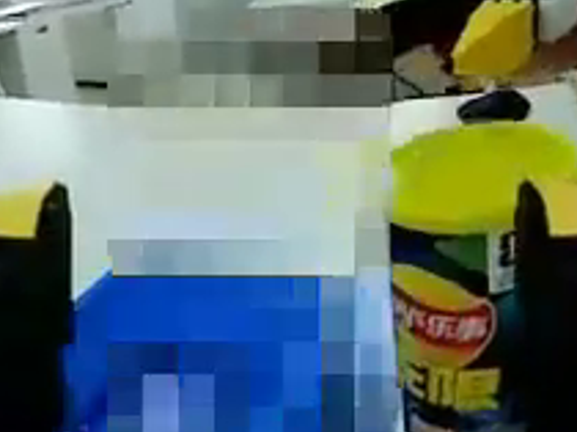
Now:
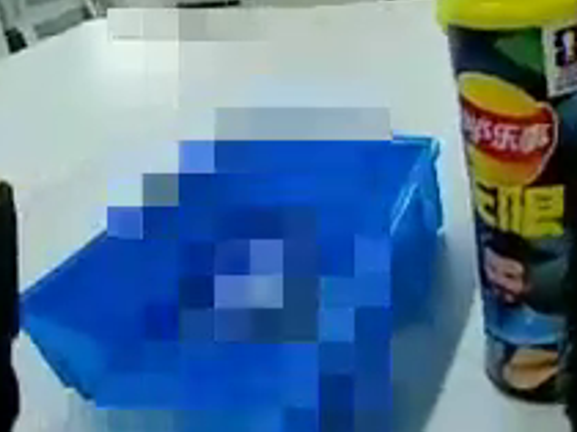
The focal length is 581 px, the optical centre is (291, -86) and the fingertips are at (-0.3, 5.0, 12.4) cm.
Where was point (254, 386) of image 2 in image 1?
out of view
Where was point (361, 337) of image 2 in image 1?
out of view
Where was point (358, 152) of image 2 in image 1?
[286, 288]
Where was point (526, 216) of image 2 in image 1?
[458, 393]
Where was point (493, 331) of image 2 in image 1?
out of view
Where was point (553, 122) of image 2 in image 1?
[492, 316]
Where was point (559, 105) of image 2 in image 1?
[498, 301]
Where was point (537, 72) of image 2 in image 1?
[479, 273]
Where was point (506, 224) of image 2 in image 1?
[437, 398]
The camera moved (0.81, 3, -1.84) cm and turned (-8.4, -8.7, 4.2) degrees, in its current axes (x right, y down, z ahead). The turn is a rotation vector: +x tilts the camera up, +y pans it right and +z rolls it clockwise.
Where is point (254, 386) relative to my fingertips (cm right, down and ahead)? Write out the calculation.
In image 1: out of view, so can't triangulate
Depth by eye ≈ 18.0 cm
Right of the camera ≈ -1.5 cm
Down from the camera ≈ 19.4 cm
Offset = (right, down, depth) - fingertips = (-1.5, 19.4, 18.0) - (-0.3, 5.0, 12.4) = (-1.2, 14.4, 5.6) cm
Between the fingers? no
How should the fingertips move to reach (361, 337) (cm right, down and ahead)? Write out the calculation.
In image 1: out of view, so can't triangulate
Depth by eye ≈ 21.4 cm
Right of the camera ≈ 3.2 cm
Down from the camera ≈ 19.4 cm
Offset = (right, down, depth) - fingertips = (3.2, 19.4, 21.4) - (-0.3, 5.0, 12.4) = (3.5, 14.4, 9.0) cm
Between the fingers? no
